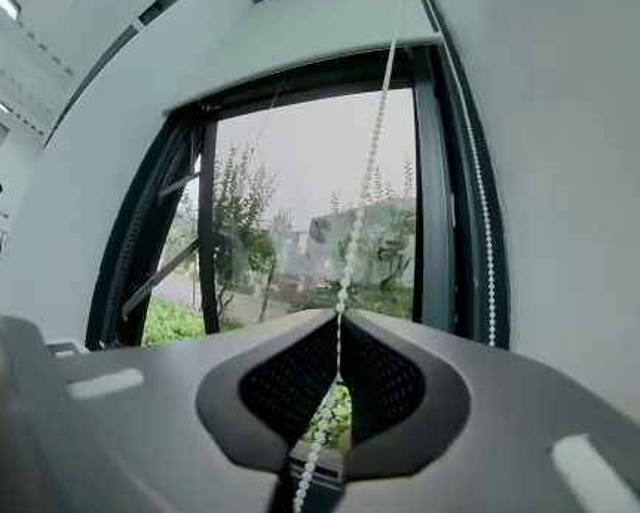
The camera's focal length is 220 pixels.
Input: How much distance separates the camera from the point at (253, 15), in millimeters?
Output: 541 mm.
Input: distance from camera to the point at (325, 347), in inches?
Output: I'd say 4.1 in.
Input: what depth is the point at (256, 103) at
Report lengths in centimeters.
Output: About 54.9 cm from the camera.
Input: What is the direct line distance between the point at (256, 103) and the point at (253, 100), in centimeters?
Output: It comes to 1.3 cm.
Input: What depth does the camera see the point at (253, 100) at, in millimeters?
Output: 544 mm or so.
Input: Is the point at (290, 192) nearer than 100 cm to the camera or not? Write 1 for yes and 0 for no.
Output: 1
